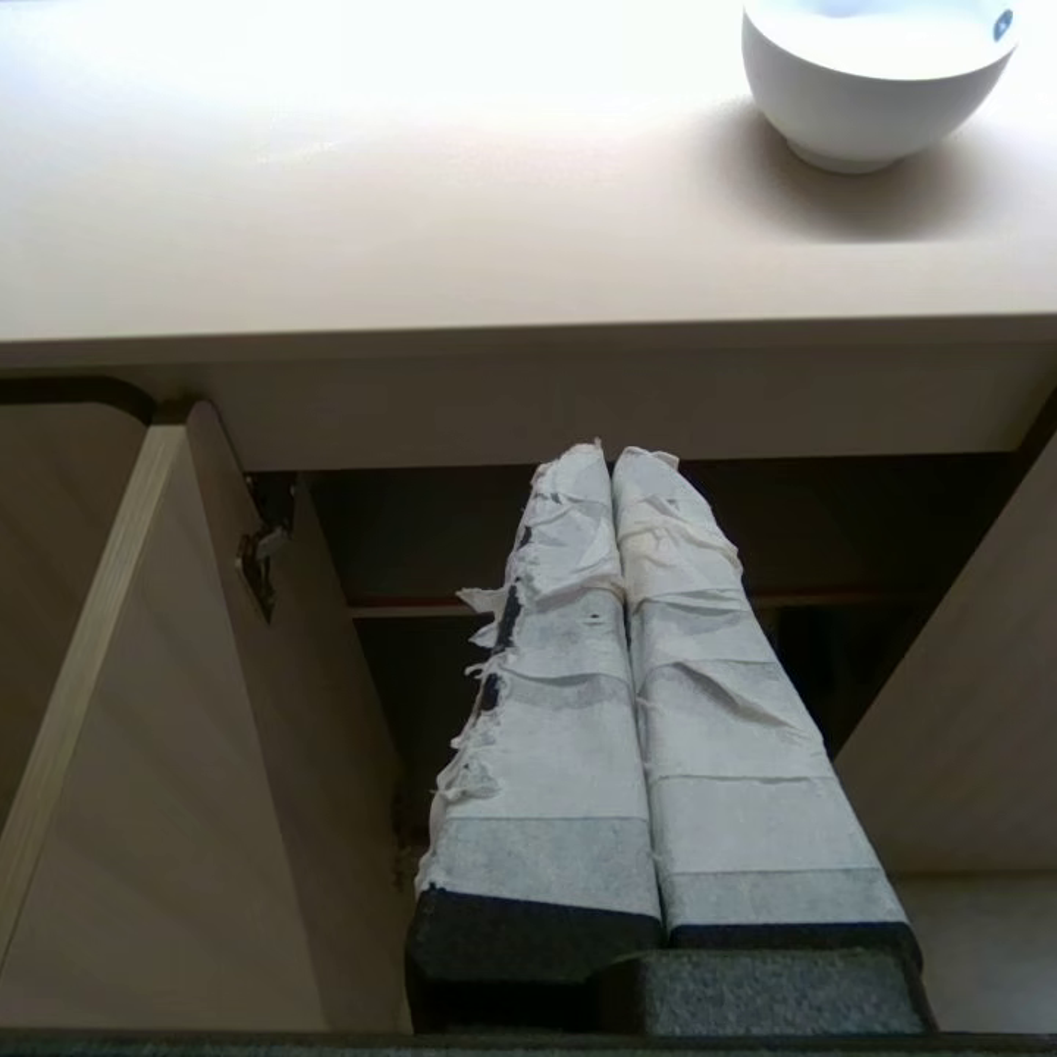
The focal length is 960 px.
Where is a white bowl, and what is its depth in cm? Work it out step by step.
Pixel: (863, 112)
Endpoints: (750, 86), (993, 86)
Apparent span = 993 - 750 = 243 px
Real span ≈ 9.6 cm
Distance = focal length · real span / apparent span = 960 · 9.6 / 243 = 37.9 cm
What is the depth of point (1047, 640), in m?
0.632
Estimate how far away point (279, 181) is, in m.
0.441
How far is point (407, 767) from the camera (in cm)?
107.8
